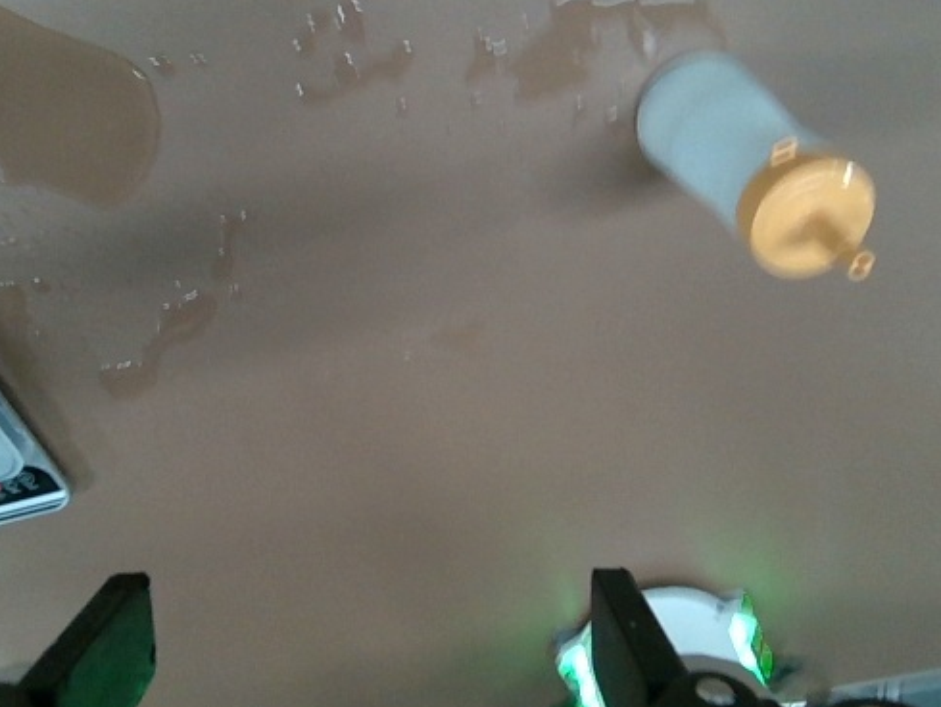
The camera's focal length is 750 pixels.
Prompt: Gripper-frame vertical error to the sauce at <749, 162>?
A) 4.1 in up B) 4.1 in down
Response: A

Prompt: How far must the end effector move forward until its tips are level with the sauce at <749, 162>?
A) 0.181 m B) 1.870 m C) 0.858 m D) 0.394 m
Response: A

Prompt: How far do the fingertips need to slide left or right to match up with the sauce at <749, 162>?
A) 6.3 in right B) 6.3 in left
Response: A

